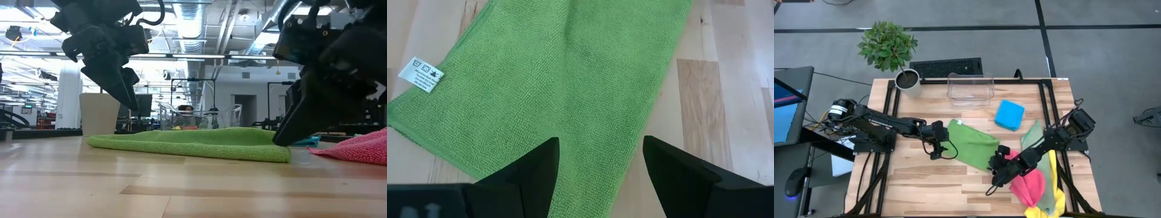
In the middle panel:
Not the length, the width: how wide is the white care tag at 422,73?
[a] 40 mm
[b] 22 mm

[b]

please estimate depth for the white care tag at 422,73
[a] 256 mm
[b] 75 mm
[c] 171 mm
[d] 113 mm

[c]

